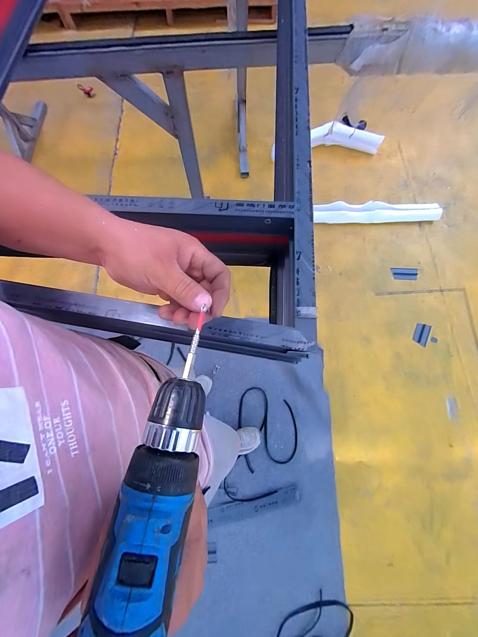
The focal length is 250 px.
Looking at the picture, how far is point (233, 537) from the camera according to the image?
1144mm

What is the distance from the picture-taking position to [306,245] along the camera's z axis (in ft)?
1.08

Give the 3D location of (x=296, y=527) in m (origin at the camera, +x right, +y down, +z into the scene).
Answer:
(0.259, 0.941, 1.130)

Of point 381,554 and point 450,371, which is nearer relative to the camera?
point 381,554

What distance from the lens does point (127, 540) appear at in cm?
14.0

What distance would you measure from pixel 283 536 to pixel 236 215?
54.66 inches

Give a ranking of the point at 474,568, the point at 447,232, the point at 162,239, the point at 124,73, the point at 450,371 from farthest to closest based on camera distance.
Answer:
the point at 447,232
the point at 450,371
the point at 474,568
the point at 124,73
the point at 162,239

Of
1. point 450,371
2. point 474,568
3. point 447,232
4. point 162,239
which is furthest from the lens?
point 447,232

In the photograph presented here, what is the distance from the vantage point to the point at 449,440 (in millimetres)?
1198

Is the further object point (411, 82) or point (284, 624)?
point (284, 624)

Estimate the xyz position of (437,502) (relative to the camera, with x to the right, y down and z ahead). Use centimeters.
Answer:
(87.3, 81.2, 110.5)

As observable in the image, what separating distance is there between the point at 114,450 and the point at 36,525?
3.25 inches

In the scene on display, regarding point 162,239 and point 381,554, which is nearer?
point 162,239

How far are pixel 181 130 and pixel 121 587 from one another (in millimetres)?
1062

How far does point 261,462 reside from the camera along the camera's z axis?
1.23m

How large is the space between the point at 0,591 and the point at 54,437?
0.10 metres

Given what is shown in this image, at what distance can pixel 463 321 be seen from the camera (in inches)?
53.47

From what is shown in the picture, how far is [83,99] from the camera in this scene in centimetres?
195.1

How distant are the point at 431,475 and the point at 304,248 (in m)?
1.41

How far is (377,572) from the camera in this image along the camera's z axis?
106.8 cm

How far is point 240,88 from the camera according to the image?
1546 mm

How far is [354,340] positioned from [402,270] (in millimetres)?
516

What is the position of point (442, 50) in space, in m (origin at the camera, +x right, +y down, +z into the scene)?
(0.537, -0.707, 0.661)
